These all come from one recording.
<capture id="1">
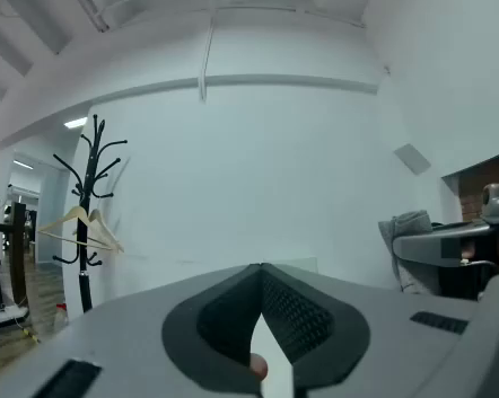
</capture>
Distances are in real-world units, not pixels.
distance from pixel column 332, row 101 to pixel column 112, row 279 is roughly 1.76 meters
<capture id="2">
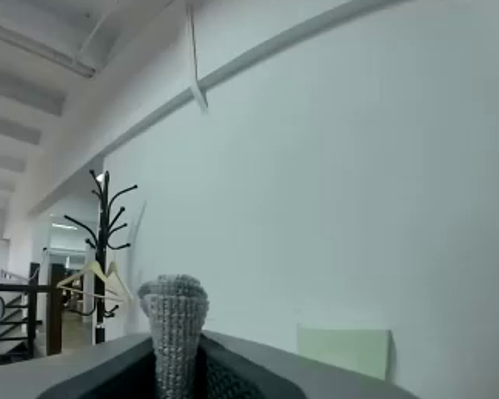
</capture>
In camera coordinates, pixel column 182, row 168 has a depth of 1.11 meters.
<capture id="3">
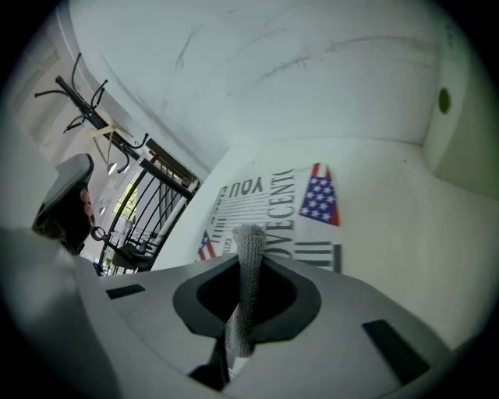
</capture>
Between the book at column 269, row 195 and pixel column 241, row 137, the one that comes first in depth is the book at column 269, row 195.
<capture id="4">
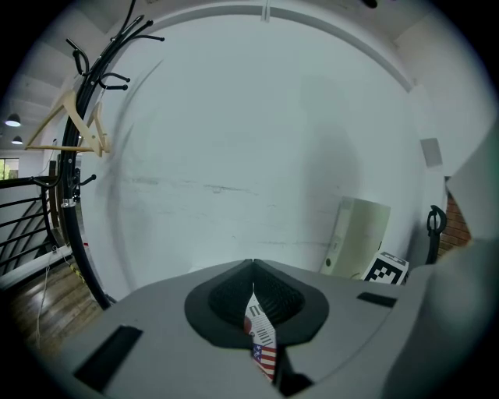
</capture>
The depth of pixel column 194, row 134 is 0.32 meters.
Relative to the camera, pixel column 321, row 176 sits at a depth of 0.34 meters.
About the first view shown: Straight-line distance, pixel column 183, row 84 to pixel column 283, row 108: 0.70 meters.
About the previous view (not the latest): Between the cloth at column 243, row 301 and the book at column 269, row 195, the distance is 0.11 meters.
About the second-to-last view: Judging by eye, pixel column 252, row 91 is 0.18 meters from the camera.
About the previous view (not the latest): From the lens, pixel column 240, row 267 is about 0.09 meters away.
